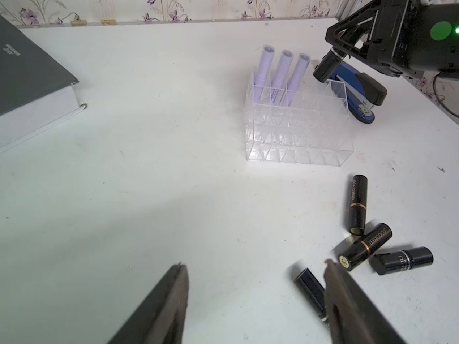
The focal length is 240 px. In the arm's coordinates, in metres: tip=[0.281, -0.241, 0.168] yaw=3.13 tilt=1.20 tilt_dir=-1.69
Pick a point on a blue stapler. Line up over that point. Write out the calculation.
Blue stapler: pixel (367, 92)
Going straight down, the gripper lands at: (206, 323)
Gap right in the image ≈ 0.231 m
Gap up in the image ≈ 0.311 m
Image right, in the arm's axes = (cos(yaw), sin(yaw)) = (cos(3.13), sin(3.13)) = (-1.000, 0.012)
Image up, in the arm's axes = (-sin(yaw), cos(yaw)) = (-0.012, -1.000)
Move = gap right * image right + gap up * image up = 0.231 * (-1.000, 0.012) + 0.311 * (-0.012, -1.000) = (-0.235, -0.308) m
Target = tip + move = (0.281, -0.241) + (-0.235, -0.308) = (0.046, -0.549) m
Length of the move = sqrt((-0.235)^2 + (-0.308)^2) = 0.387 m
Lined up to begin with (within 0.02 m)? 0.387 >= 0.02, so no
